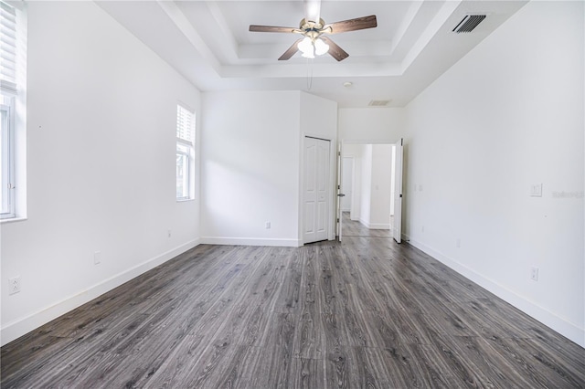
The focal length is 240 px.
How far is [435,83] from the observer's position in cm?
394

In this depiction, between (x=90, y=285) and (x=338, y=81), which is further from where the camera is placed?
(x=338, y=81)

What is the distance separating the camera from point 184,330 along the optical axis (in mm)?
1887

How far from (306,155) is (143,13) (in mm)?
3034

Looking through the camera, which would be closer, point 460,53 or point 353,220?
point 460,53

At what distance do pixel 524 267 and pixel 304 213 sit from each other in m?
3.10

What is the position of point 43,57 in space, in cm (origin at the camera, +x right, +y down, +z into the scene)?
(-199, -110, 192)

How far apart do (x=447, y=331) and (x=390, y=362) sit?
70 cm

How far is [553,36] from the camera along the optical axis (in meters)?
2.03

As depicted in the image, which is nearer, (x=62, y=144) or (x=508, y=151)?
(x=62, y=144)

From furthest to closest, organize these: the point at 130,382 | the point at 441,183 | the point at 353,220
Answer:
the point at 353,220
the point at 441,183
the point at 130,382

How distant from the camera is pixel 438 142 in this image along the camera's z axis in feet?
12.7

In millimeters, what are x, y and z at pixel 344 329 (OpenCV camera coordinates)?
(411, 1073, 1918)

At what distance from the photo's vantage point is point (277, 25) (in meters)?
3.30

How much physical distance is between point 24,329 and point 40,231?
2.34 ft

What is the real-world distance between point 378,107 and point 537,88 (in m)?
3.31

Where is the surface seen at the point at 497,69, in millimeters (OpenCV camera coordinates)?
(2232, -1357, 2621)

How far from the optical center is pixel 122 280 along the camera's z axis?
270 cm

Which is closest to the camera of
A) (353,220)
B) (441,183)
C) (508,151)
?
(508,151)

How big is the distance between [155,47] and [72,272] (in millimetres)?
2741

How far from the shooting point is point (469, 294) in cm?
259

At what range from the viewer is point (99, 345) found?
1683mm

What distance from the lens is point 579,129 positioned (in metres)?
1.85
